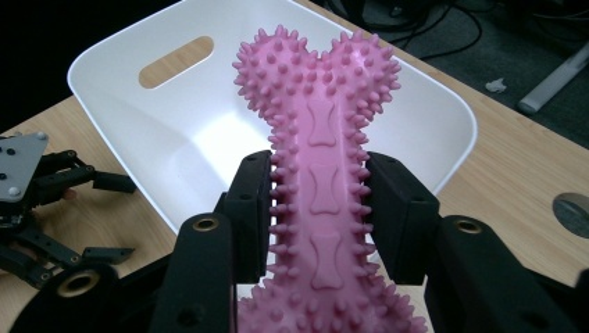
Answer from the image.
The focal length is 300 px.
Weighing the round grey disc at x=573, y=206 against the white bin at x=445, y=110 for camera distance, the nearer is the white bin.
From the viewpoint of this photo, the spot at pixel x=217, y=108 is 362 millimetres away.
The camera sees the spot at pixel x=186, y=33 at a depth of 283 millimetres.
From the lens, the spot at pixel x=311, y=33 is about 264 millimetres away.
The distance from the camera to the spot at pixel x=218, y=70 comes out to 330 millimetres.
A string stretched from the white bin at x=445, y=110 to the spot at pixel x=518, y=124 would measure 233 millimetres.
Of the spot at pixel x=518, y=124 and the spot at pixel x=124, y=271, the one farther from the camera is the spot at pixel x=518, y=124.
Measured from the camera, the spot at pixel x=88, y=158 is 363 millimetres away.
